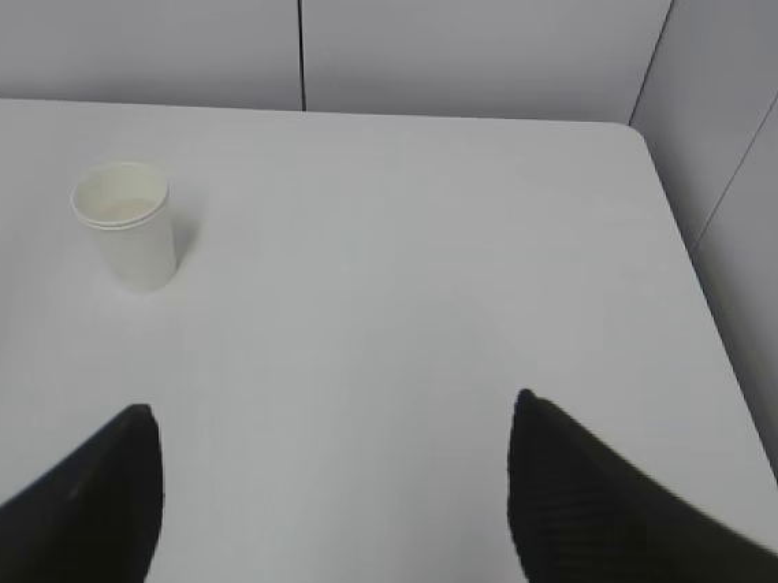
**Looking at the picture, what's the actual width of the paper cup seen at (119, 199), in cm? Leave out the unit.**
6.1

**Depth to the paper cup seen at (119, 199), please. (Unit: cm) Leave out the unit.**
56.2

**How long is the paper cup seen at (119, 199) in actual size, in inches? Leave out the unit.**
4.1

